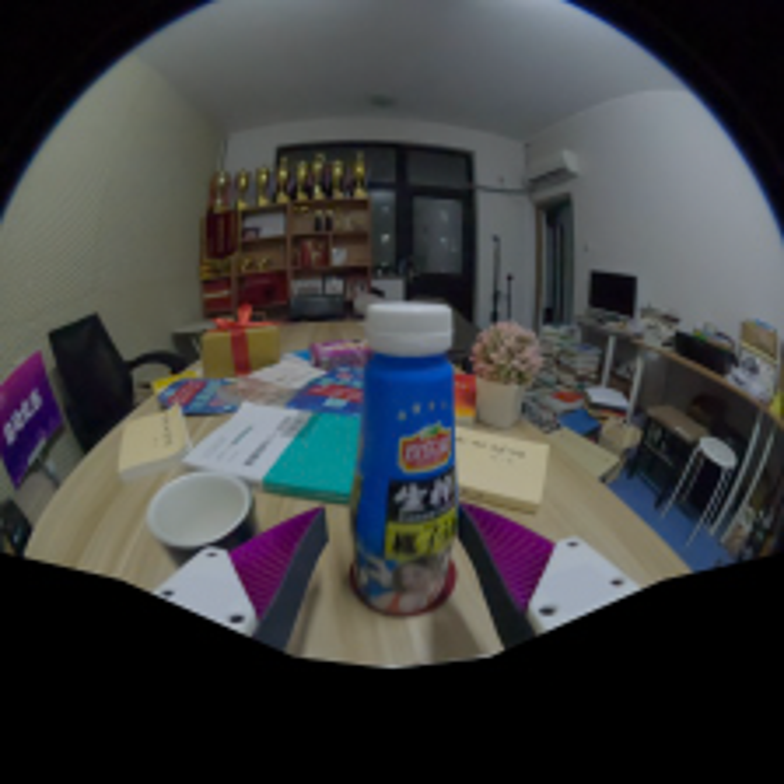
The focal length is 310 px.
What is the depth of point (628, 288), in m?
1.699
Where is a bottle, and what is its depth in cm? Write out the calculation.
Location: (404, 502)
Edges: (362, 458), (453, 458)
Span in pixels = 453 − 362 = 91 px
Actual span ≈ 4.2 cm
Distance from the camera = focal length × actual span / span in pixels = 310 × 4.2 / 91 = 14.3 cm
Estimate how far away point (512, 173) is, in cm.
293.0
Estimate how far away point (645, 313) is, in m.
1.587
